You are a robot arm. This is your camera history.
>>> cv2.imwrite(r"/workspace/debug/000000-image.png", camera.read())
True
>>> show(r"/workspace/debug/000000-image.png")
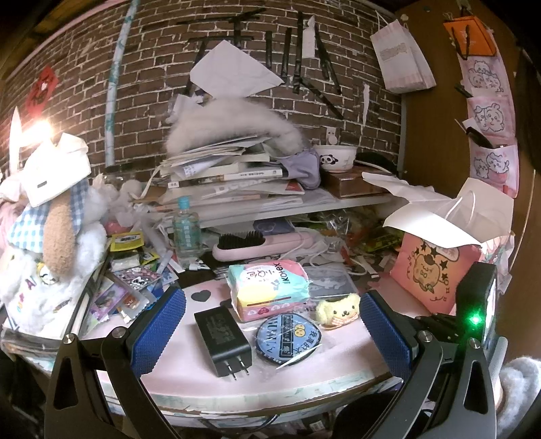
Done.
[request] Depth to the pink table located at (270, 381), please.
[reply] About 16.7 cm
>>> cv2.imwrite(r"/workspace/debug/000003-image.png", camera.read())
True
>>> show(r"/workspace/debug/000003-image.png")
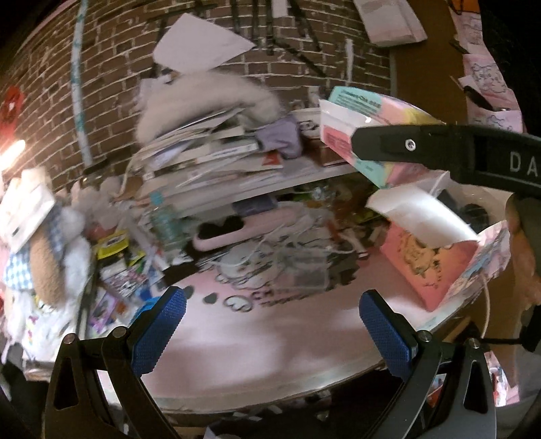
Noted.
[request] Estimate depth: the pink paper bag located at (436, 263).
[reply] About 20.0 cm
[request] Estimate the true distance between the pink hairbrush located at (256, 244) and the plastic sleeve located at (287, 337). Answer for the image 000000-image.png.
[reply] About 19.6 cm
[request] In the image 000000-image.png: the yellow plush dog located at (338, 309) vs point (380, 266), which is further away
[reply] Point (380, 266)
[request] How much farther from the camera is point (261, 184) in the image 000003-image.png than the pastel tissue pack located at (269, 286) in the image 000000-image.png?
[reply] 14.2 cm
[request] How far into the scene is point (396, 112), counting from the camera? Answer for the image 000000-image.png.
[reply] About 69.4 cm
